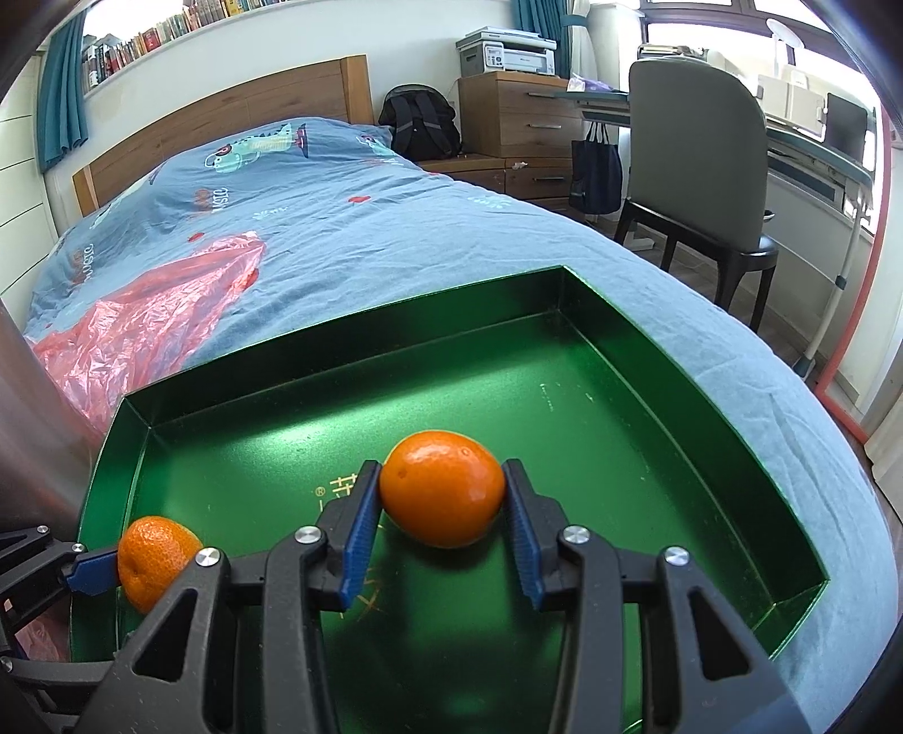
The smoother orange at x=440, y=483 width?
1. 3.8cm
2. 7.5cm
1

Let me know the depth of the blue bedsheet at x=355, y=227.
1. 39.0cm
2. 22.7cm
1

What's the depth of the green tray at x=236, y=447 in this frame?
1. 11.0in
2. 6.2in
2

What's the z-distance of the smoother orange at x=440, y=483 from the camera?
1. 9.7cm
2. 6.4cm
1

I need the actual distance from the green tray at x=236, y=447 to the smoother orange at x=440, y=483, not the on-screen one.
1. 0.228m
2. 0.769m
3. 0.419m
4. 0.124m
4

